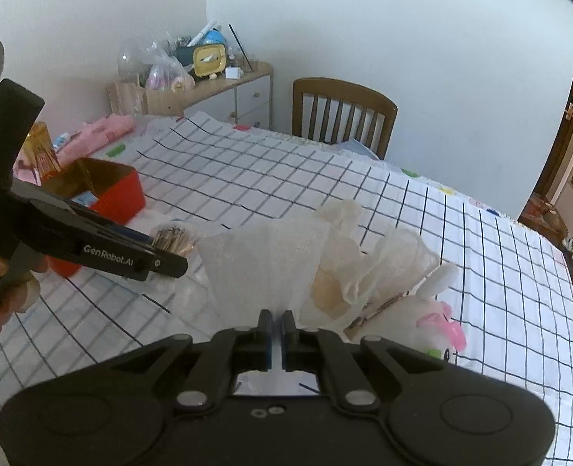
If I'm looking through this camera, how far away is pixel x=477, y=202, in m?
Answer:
0.469 meters.
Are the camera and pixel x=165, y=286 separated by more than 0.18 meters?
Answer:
Yep.
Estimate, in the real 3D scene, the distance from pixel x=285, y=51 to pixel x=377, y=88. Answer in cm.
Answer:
42.0 centimeters.
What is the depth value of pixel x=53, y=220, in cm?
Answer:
10.7 centimeters.
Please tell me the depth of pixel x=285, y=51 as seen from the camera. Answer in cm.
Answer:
105.4 centimeters.
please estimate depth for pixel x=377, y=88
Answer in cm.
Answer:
101.4 centimeters.
